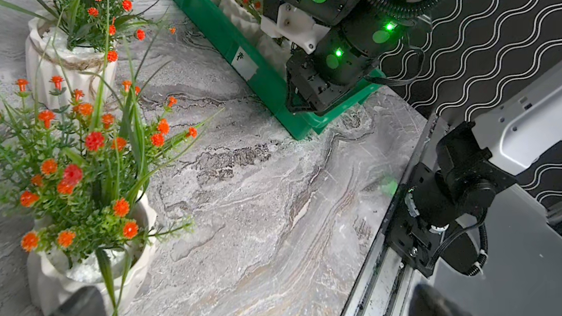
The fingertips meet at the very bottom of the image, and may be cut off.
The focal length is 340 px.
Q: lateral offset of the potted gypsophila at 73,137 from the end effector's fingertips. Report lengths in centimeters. Close to 11.3 cm to the left.
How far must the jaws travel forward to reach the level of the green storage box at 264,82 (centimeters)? That'd be 43.0 cm.
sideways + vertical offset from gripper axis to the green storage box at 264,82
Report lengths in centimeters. It's 0.9 cm to the right and 11.0 cm down.
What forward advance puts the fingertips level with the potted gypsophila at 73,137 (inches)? Roughly 4.7 in ahead of the tips.
